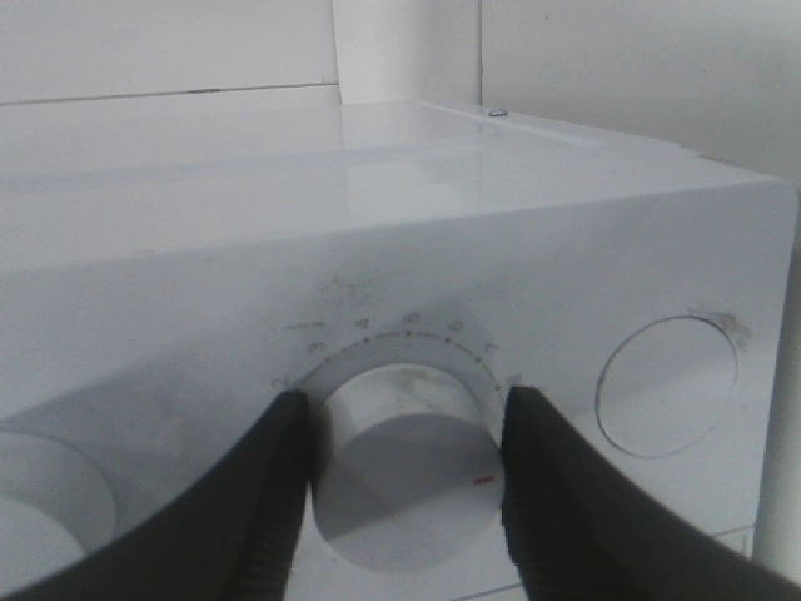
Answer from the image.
fingertips to the round button seen at <663, 382>	right by 2 inches; up by 0 inches; forward by 1 inch
